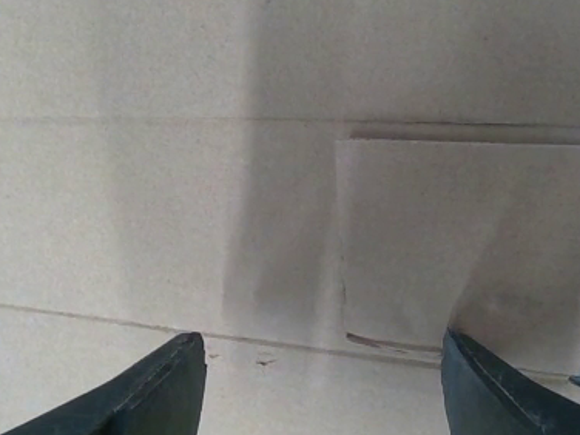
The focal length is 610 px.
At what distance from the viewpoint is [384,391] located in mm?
158

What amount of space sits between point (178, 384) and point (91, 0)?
0.093 metres

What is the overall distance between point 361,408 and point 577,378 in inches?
2.24

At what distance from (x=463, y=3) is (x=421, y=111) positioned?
22 mm

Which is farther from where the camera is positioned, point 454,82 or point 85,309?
point 85,309

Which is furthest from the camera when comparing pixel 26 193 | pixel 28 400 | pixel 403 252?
pixel 28 400

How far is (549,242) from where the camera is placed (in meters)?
0.129

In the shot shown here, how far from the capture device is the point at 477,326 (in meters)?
0.142

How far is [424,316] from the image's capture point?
0.146 meters

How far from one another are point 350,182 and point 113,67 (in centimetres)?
6.5

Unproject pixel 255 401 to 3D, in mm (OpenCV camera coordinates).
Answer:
(-10, 55, 177)

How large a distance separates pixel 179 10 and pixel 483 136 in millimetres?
74

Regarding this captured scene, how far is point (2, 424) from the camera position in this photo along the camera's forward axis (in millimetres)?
228

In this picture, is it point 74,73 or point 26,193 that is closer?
point 74,73

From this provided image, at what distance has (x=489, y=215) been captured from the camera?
0.132 meters

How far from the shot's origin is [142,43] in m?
0.150

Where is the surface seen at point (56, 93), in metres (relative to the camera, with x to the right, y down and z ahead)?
(-0.060, -0.032, 0.164)

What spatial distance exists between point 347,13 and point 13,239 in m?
0.124

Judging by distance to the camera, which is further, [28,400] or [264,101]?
[28,400]

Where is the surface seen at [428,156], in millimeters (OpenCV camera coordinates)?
(30, -13, 132)

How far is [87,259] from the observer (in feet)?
0.594

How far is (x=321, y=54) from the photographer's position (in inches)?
5.27

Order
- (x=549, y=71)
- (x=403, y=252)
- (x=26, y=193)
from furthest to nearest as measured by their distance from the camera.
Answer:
(x=26, y=193) > (x=403, y=252) > (x=549, y=71)
